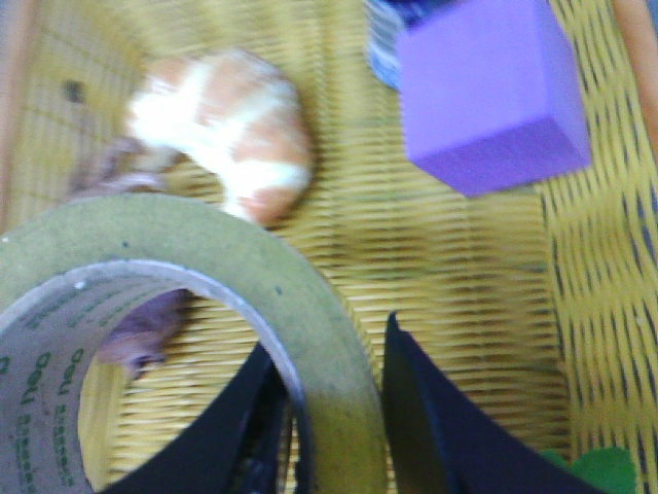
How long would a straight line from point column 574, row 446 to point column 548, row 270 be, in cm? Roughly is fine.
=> 8
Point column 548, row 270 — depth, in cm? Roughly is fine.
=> 24
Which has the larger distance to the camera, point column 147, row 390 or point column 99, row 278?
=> point column 147, row 390
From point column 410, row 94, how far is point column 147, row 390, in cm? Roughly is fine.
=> 19
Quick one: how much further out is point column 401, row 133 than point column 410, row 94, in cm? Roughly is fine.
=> 6
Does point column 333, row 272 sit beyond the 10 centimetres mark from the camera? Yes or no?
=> yes
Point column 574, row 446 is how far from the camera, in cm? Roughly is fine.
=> 22
